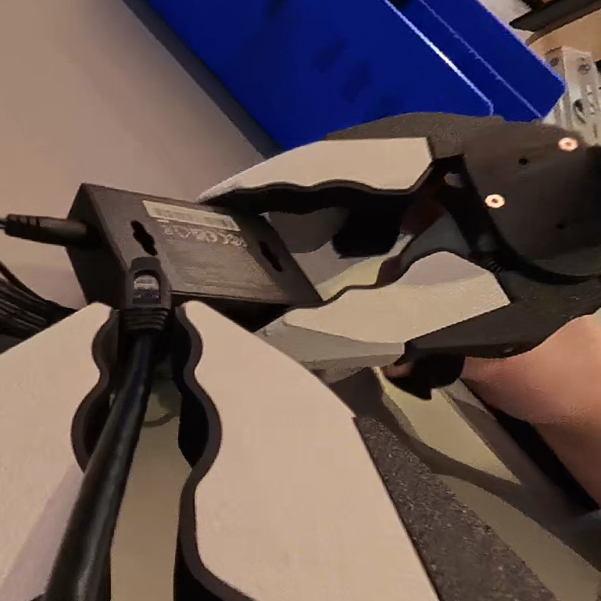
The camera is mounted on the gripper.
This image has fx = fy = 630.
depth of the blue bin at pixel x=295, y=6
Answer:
39 centimeters
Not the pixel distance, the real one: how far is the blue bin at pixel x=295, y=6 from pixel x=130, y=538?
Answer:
32 centimeters
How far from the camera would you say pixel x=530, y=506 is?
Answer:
35 centimeters
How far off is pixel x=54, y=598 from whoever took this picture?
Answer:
6 centimeters
